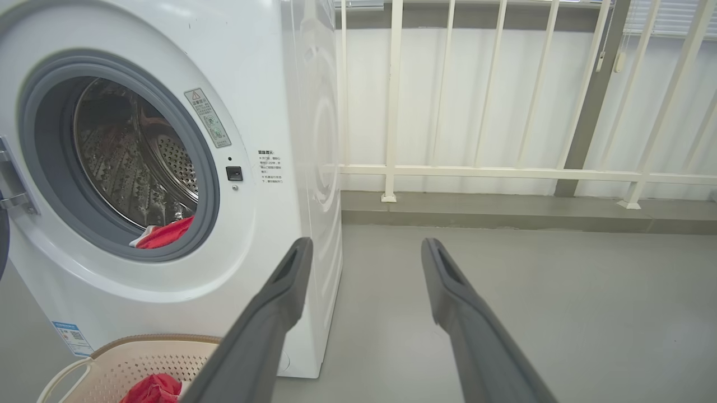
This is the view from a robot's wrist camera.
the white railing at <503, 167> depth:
1307 mm
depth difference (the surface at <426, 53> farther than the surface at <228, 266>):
691 mm
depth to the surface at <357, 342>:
688 mm
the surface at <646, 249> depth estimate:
1039 mm
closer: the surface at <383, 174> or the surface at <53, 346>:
The surface at <53, 346>
